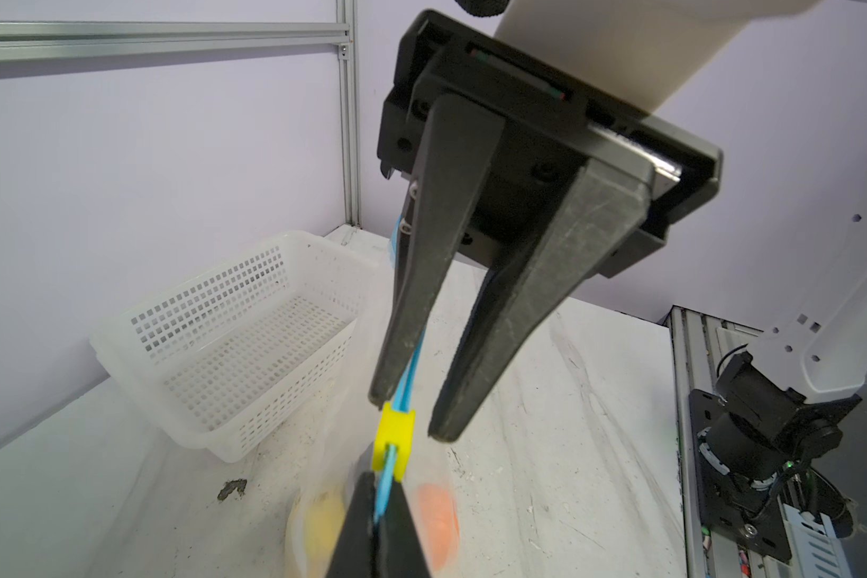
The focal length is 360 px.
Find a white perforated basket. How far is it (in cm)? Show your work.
Position in the image: (219, 353)
Edge pixels: (146, 413), (336, 245)
Size in the image = sqrt((336 - 146)^2 + (413 - 245)^2) = 254 px
Real size ≈ 35.2 cm
Distance = focal length * real size / size in the image = 360 * 35.2 / 254 = 49.9 cm
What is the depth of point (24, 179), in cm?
40.0
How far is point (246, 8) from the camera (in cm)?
55.3
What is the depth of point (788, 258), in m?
0.565
